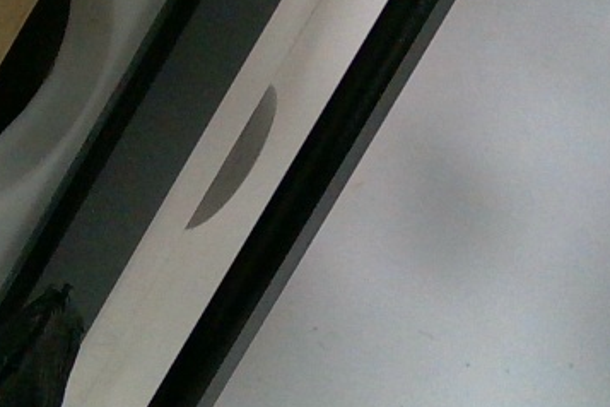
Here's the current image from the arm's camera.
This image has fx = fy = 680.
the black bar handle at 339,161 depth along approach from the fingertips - 0.8 cm
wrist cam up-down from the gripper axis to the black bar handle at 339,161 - 1.8 cm up
